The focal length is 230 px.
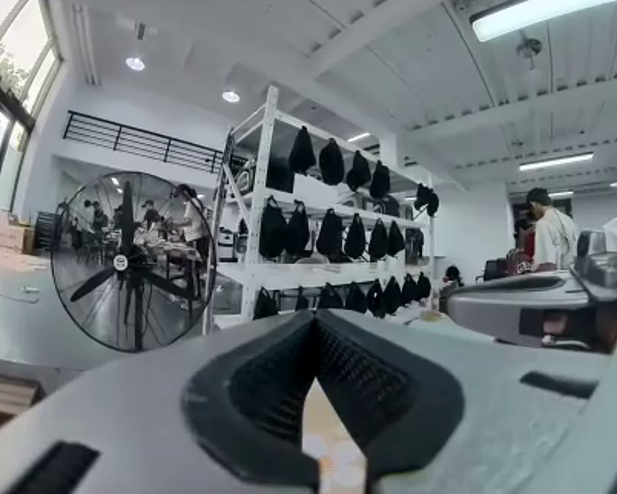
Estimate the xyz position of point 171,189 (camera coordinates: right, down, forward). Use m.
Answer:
(-0.625, -0.239, 0.938)

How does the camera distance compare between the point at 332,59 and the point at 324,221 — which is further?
the point at 332,59

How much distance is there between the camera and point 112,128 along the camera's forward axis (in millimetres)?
4163

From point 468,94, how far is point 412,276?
2158 millimetres

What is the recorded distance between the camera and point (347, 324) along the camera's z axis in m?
0.102

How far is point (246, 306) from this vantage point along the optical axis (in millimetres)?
1042

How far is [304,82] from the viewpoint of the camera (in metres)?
1.739

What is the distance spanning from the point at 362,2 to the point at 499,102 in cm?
211.9

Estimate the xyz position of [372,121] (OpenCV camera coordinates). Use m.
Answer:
(0.757, -1.437, 2.382)

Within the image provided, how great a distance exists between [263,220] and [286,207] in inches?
8.29

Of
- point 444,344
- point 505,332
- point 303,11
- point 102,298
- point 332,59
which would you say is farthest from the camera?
point 332,59

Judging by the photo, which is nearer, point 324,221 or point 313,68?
point 324,221

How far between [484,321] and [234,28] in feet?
7.071

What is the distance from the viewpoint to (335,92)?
6.435 feet

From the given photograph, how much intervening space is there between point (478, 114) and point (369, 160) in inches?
83.98

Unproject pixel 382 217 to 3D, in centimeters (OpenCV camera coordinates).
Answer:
(54.8, -20.9, 165.3)

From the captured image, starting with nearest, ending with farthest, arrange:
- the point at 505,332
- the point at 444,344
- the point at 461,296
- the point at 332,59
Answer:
the point at 444,344, the point at 505,332, the point at 461,296, the point at 332,59

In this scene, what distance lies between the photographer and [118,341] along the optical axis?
0.865 metres

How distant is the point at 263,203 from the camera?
1.048 metres

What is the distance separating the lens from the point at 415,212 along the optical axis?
7.048 feet

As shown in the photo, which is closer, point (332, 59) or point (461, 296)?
point (461, 296)

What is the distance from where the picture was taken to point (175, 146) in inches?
205.45

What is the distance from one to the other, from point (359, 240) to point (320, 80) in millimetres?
1591
